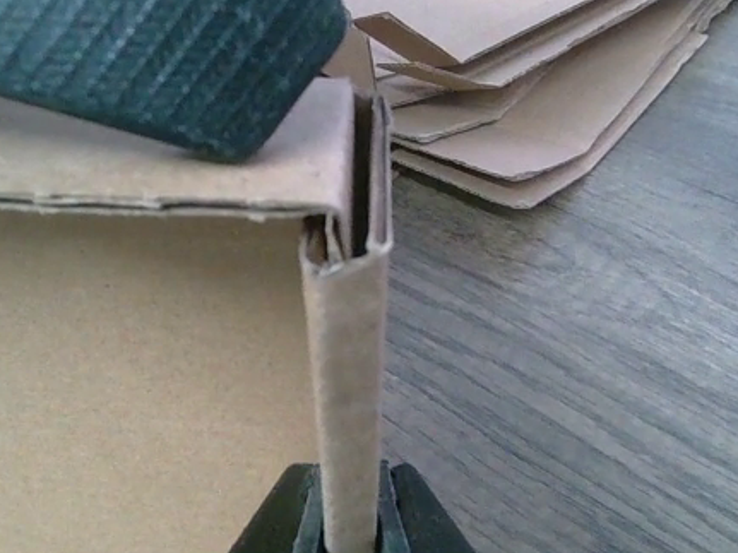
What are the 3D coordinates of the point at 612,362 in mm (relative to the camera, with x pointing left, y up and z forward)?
(-73, -26, 204)

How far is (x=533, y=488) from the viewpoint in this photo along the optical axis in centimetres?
17.7

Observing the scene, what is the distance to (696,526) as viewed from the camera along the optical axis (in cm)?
16.9

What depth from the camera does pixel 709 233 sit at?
24.2cm

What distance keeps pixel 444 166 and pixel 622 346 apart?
0.085 metres

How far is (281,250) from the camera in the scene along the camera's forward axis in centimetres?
8.4

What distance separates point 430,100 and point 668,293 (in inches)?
4.77

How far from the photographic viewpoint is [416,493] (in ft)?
0.269

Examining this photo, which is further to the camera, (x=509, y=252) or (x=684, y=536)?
(x=509, y=252)

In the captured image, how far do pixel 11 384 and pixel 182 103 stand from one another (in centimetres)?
7.2

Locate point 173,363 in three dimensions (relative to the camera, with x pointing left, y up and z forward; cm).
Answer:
(2.9, -1.3, 9.8)

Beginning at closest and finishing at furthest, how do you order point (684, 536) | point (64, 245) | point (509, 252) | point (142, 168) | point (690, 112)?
point (142, 168) → point (64, 245) → point (684, 536) → point (509, 252) → point (690, 112)

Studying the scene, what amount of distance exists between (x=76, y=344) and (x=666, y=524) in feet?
0.484

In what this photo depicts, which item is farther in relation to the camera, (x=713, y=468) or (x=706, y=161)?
(x=706, y=161)

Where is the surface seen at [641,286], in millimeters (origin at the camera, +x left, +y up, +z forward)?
(-90, -3, 225)

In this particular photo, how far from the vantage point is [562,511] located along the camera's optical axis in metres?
0.172

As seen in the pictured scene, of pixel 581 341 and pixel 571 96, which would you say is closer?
pixel 581 341

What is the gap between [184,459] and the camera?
0.359 ft

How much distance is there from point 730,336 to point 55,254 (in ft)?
0.651

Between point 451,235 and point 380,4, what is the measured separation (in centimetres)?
15.3

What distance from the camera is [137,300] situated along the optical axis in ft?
0.296

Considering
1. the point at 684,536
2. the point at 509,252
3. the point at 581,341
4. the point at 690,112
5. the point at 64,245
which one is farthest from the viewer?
the point at 690,112

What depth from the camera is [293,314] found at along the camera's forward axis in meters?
0.090
